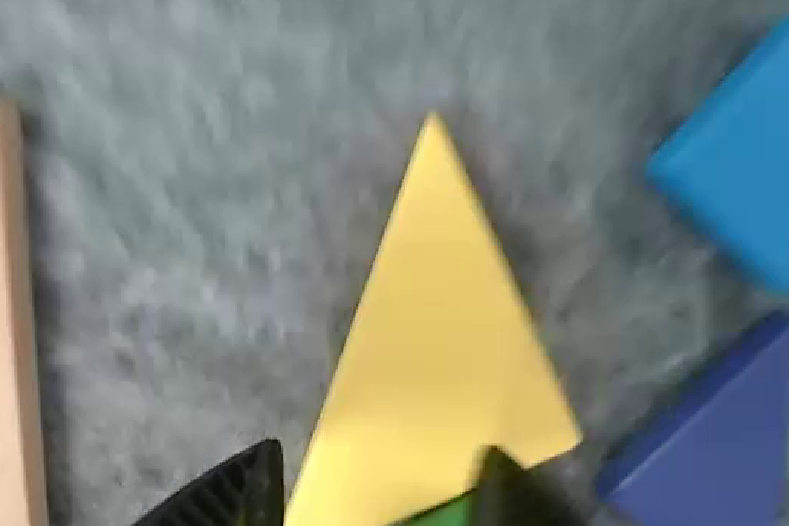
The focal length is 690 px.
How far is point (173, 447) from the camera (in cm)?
14.6
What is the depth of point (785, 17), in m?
0.116
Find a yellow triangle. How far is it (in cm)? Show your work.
Position in the image: (433, 358)
Endpoints: (345, 339), (576, 421)
Span in the image = sqrt((576 - 345)^2 + (421 - 339)^2) = 245 px
Real span: about 4.8 cm
Depth = focal length * real span / span in the image = 690 * 4.8 / 245 = 13.5 cm
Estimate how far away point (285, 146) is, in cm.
12.5
